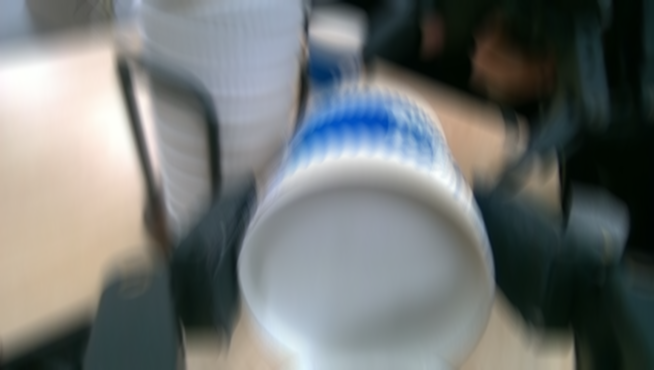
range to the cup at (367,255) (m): 0.073
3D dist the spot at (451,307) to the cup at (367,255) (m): 0.022
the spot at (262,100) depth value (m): 0.164
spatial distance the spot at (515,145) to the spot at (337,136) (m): 0.456
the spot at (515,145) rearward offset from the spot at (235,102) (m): 0.297
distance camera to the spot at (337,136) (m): 0.078
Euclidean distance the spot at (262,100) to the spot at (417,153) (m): 0.109
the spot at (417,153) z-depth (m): 0.074
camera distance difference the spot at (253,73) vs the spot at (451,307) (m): 0.078
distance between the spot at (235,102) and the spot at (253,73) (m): 0.017
